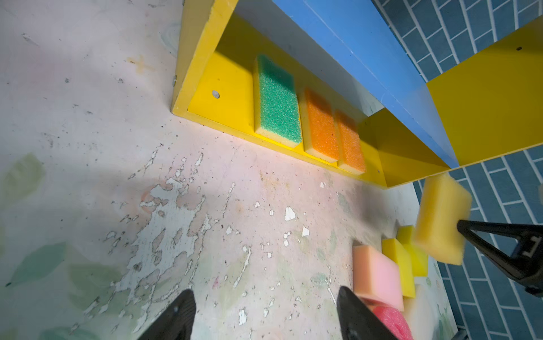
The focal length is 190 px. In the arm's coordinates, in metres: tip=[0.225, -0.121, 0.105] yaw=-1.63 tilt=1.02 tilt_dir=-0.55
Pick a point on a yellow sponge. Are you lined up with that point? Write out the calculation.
Yellow sponge: pixel (445, 202)
Going straight down, the gripper lands at: (191, 285)
Error right in the picture ~ 0.294 m
Error up in the picture ~ 0.091 m
Picture right, in the arm's axes = (cos(yaw), sin(yaw)) = (cos(-1.63), sin(-1.63)) = (-0.059, -0.998)
Picture up, in the arm's axes = (-sin(yaw), cos(yaw)) = (0.998, -0.059)
Move = error right * picture right + error up * picture up = 0.294 * (-0.059, -0.998) + 0.091 * (0.998, -0.059) = (0.073, -0.299) m
Goal = tip + move = (0.225, -0.121) + (0.073, -0.299) = (0.298, -0.420) m
Length of the move = sqrt(0.073**2 + (-0.299)**2) = 0.308 m
Lined up (within 0.02 m)? 0.308 >= 0.02, so no
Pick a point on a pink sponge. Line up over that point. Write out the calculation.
Pink sponge: pixel (387, 314)
Going straight down, the gripper lands at: (191, 285)
Error right in the picture ~ 0.273 m
Error up in the picture ~ -0.046 m
Picture right, in the arm's axes = (cos(yaw), sin(yaw)) = (cos(-1.63), sin(-1.63)) = (-0.059, -0.998)
Picture up, in the arm's axes = (-sin(yaw), cos(yaw)) = (0.998, -0.059)
Move = error right * picture right + error up * picture up = 0.273 * (-0.059, -0.998) + (-0.046) * (0.998, -0.059) = (-0.062, -0.270) m
Goal = tip + move = (0.225, -0.121) + (-0.062, -0.270) = (0.163, -0.391) m
Length of the move = sqrt((-0.062)**2 + (-0.270)**2) = 0.277 m
Already lined up (within 0.02 m)? 0.277 >= 0.02, so no
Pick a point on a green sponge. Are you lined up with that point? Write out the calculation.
Green sponge: pixel (276, 99)
Going straight down, the gripper lands at: (191, 285)
Error right in the picture ~ 0.072 m
Error up in the picture ~ 0.211 m
Picture right, in the arm's axes = (cos(yaw), sin(yaw)) = (cos(-1.63), sin(-1.63)) = (-0.059, -0.998)
Picture up, in the arm's axes = (-sin(yaw), cos(yaw)) = (0.998, -0.059)
Move = error right * picture right + error up * picture up = 0.072 * (-0.059, -0.998) + 0.211 * (0.998, -0.059) = (0.206, -0.084) m
Goal = tip + move = (0.225, -0.121) + (0.206, -0.084) = (0.431, -0.205) m
Length of the move = sqrt(0.206**2 + (-0.084)**2) = 0.222 m
Lined up (within 0.02 m)? 0.222 >= 0.02, so no
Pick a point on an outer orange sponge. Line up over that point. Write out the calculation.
Outer orange sponge: pixel (351, 162)
Going straight down, the gripper lands at: (191, 285)
Error right in the picture ~ 0.249 m
Error up in the picture ~ 0.177 m
Picture right, in the arm's axes = (cos(yaw), sin(yaw)) = (cos(-1.63), sin(-1.63)) = (-0.059, -0.998)
Picture up, in the arm's axes = (-sin(yaw), cos(yaw)) = (0.998, -0.059)
Move = error right * picture right + error up * picture up = 0.249 * (-0.059, -0.998) + 0.177 * (0.998, -0.059) = (0.162, -0.259) m
Goal = tip + move = (0.225, -0.121) + (0.162, -0.259) = (0.387, -0.380) m
Length of the move = sqrt(0.162**2 + (-0.259)**2) = 0.305 m
Already lined up (within 0.02 m)? 0.305 >= 0.02, so no
